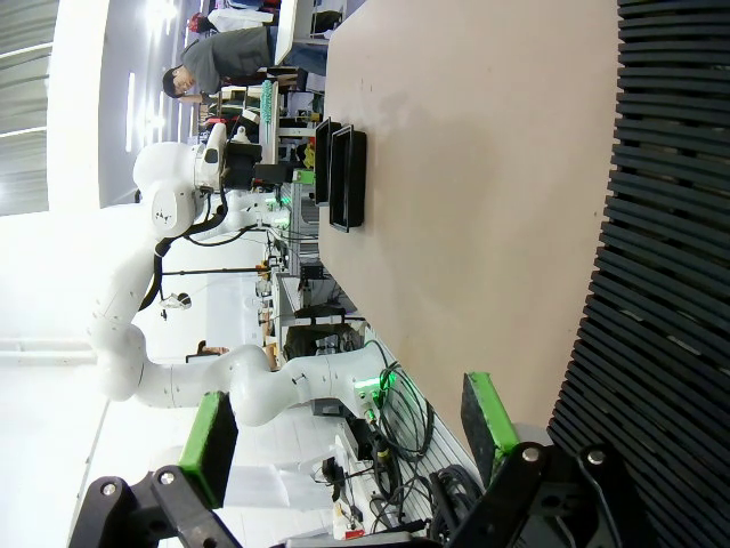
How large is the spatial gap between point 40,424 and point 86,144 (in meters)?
2.769

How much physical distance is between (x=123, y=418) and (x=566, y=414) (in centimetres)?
404.3

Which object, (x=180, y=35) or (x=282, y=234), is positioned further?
(x=180, y=35)

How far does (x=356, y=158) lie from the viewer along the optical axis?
2.298 feet

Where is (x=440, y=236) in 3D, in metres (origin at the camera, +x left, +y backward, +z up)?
(-0.084, -0.465, 0.052)

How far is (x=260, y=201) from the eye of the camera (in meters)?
3.122

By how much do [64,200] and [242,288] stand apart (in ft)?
8.065

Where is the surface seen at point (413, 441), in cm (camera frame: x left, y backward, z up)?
(-10.6, -90.3, -36.6)

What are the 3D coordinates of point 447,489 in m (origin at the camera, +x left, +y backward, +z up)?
(-0.152, -0.709, -0.392)

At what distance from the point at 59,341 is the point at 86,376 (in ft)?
1.923

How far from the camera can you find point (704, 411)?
0.153 m

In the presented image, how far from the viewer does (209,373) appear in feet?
3.118

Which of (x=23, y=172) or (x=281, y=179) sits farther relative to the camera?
(x=23, y=172)

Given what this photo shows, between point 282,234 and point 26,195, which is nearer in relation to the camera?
point 282,234

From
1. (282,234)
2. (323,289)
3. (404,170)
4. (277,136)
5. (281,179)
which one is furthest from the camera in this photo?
(323,289)

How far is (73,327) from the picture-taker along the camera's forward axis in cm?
381.6

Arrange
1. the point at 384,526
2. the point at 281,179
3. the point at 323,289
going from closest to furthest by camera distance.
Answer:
1. the point at 281,179
2. the point at 384,526
3. the point at 323,289

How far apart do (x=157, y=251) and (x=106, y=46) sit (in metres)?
3.897

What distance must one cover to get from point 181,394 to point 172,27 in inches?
277.62

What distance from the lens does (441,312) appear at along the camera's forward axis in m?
0.474

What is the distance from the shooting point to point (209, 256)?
298.2 centimetres

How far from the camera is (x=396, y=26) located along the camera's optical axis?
54.0 centimetres

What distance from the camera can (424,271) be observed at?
1.676 ft
